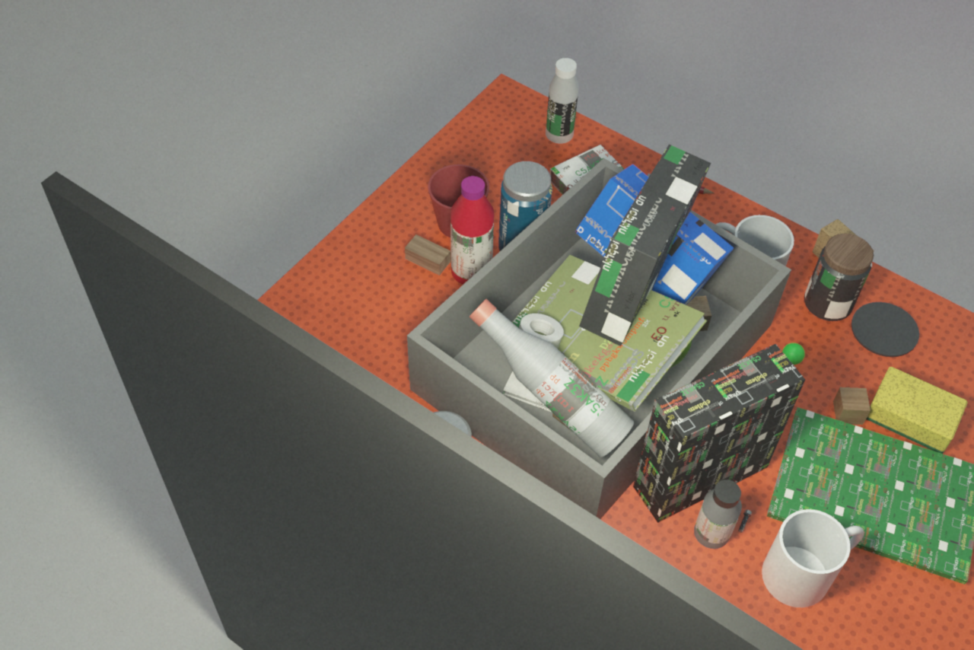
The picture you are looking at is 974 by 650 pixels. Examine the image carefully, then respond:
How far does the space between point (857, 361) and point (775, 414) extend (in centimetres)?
28.5

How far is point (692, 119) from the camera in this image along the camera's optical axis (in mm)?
2960

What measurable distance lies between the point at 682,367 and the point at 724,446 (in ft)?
0.756

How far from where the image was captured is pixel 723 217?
67.58 inches

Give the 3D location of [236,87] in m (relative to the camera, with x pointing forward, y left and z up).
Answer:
(2.992, 0.638, 0.604)

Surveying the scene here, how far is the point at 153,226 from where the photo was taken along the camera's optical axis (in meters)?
2.712

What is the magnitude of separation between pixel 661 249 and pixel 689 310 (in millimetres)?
133

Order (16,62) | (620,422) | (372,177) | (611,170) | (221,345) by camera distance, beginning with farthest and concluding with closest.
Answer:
(16,62), (372,177), (611,170), (620,422), (221,345)

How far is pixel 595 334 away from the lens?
4.810 feet

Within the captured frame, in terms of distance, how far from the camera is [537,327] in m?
1.481

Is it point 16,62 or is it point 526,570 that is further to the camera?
point 16,62

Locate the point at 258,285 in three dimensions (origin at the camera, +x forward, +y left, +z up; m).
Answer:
(2.616, 0.509, 0.087)

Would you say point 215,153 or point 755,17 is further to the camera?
point 755,17

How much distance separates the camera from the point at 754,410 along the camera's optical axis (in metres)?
1.302

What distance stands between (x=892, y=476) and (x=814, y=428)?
0.110 m

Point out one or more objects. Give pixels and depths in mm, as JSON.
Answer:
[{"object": "box", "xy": [643, 244], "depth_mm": 1335}, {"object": "mug", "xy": [810, 551], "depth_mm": 1395}]

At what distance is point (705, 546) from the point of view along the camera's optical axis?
55.15 inches

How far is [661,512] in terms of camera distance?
4.590 ft
